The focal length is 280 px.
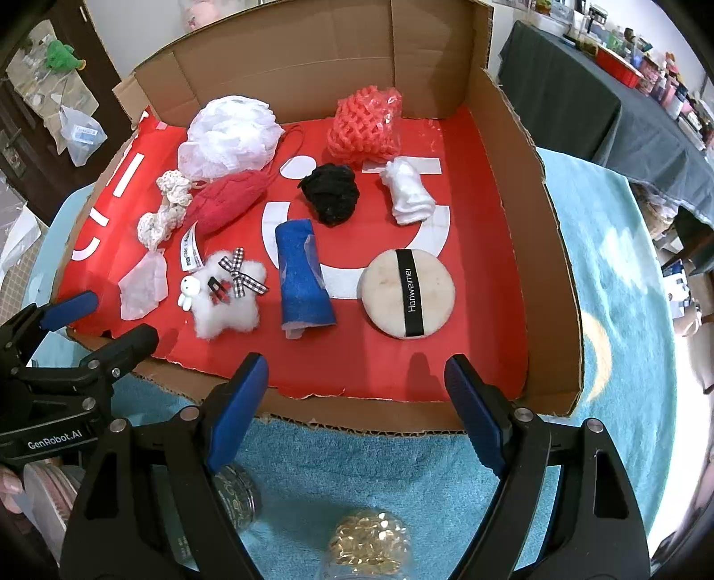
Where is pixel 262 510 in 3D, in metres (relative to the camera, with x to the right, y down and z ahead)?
(-0.056, 0.137, 0.118)

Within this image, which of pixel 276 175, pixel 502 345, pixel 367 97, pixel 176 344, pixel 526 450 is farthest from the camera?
pixel 276 175

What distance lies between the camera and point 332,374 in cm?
14.7

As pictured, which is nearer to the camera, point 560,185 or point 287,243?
point 287,243

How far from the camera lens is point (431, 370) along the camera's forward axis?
0.468 ft

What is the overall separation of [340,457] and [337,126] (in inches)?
8.68

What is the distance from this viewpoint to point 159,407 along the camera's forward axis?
149mm

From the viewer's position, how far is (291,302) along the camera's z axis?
0.151m

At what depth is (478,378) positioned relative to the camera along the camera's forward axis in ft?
0.287

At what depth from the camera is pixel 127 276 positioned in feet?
0.600

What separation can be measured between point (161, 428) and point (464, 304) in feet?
0.528

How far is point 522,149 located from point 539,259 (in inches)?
2.40

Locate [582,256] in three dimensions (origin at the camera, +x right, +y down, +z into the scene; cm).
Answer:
(18.0, -2.2, 16.3)

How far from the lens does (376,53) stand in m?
0.174

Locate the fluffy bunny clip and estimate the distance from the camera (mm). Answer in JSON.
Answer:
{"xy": [226, 297], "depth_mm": 160}

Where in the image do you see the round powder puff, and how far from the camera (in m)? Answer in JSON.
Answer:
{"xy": [408, 292], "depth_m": 0.150}

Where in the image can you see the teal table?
(616, 277)

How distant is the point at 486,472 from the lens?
116 mm

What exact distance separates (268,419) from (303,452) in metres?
0.048
